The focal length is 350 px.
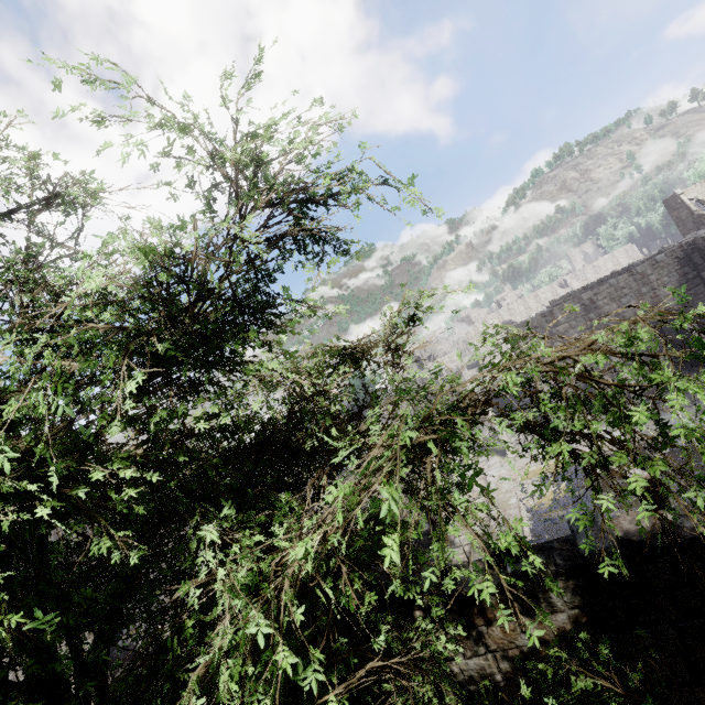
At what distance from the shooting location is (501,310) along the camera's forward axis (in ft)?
224

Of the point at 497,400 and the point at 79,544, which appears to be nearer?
the point at 79,544

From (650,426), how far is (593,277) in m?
55.7

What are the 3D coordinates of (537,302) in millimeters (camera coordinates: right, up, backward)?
(34252, 9304, -65438)

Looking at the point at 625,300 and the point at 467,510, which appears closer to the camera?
the point at 467,510

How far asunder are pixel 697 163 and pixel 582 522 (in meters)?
90.8

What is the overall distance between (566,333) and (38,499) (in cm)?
2473

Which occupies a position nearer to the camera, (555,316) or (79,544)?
(79,544)

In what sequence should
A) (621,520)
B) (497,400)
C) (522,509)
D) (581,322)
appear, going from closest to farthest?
(621,520) → (522,509) → (581,322) → (497,400)

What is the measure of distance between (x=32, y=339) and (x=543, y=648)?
7.46 metres

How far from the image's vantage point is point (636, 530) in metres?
4.61

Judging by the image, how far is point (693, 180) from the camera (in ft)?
202

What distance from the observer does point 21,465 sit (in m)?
2.26

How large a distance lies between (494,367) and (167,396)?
232 centimetres

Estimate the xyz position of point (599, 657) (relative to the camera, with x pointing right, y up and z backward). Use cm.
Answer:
(291, -358, -414)

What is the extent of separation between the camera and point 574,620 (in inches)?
189

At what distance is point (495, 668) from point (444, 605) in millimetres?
1116

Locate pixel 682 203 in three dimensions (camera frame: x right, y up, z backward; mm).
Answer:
(32992, 14926, -35250)

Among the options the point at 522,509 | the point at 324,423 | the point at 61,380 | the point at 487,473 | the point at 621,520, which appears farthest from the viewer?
the point at 487,473

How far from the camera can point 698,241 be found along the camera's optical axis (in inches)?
725

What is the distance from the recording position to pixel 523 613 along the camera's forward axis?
5016 mm

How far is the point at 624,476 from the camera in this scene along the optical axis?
294 centimetres

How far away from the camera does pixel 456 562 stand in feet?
45.4
